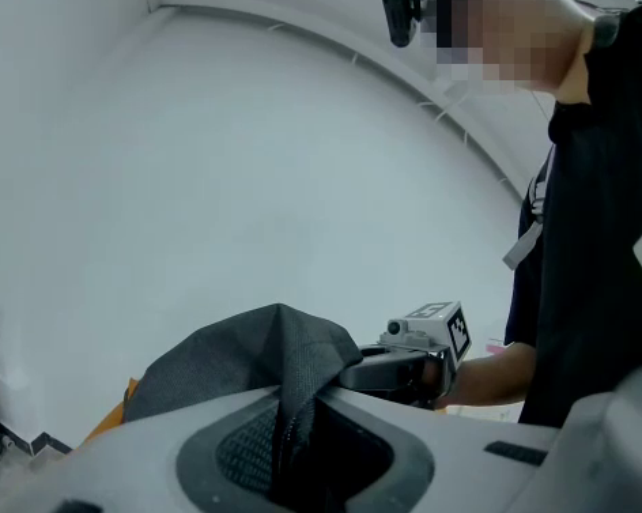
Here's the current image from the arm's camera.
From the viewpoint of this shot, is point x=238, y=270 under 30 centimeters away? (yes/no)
no
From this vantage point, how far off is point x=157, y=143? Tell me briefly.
The depth of point x=157, y=143 is 67.2 centimeters.
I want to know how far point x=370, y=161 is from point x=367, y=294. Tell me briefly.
Going straight from point x=370, y=161 to point x=367, y=294 covers 69.6 centimeters.
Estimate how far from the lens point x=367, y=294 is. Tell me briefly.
In camera coordinates, point x=367, y=294 has a depth of 94.5 centimeters.
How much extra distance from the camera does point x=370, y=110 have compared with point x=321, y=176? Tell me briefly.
Point x=370, y=110 is more remote from the camera than point x=321, y=176 by 18.7 centimeters.
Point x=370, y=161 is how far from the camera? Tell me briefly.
From where the picture was taken, point x=370, y=161 is about 106.4 centimeters away.
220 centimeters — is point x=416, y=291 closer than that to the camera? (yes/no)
yes
